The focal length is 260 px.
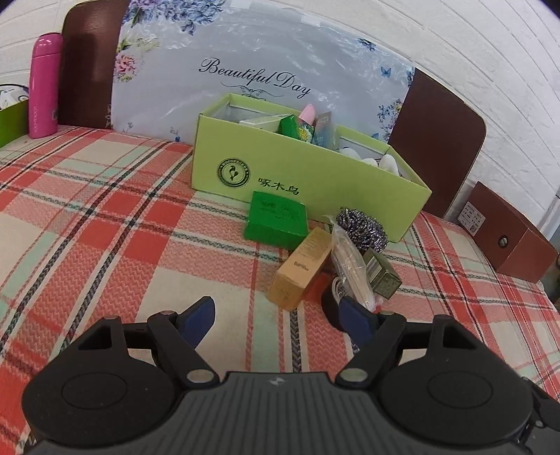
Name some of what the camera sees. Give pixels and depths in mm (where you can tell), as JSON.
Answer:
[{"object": "green container", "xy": [12, 121]}, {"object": "green packet", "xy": [276, 216], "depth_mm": 252}, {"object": "tan box", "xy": [302, 268], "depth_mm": 193}, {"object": "lime green box", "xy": [308, 182], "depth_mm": 273}, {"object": "brown box", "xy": [504, 238]}, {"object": "pink flask", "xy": [43, 85]}]

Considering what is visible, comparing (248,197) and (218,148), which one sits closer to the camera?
(218,148)

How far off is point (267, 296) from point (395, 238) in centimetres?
21.0

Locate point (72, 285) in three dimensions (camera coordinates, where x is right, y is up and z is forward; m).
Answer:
(-0.151, -0.036, 0.147)

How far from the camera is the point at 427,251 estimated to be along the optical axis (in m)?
0.34

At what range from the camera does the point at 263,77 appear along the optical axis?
33.7cm

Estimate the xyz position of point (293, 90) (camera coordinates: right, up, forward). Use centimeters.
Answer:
(2.6, 22.3, 34.9)

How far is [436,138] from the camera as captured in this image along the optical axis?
15.15 inches

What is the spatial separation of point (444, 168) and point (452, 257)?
187 millimetres

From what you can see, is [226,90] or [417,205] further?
[226,90]

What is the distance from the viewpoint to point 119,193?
0.780 ft

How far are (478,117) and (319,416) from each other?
558mm

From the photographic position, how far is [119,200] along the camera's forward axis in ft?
0.76

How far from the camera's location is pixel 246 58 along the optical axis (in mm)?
318

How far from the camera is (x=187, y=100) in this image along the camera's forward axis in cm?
35.5

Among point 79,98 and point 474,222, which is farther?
point 474,222

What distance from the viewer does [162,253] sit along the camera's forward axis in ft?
0.66

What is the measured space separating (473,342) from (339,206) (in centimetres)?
23.5
